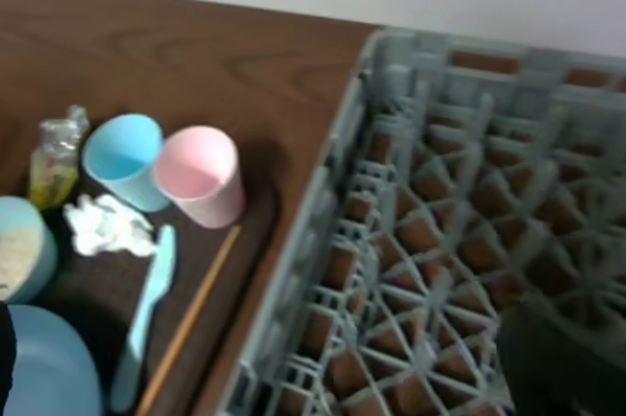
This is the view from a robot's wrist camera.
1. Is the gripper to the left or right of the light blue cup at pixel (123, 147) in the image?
Right.
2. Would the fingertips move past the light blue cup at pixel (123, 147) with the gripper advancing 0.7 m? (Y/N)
Y.
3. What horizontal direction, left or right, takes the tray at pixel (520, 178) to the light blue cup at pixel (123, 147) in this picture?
Left.
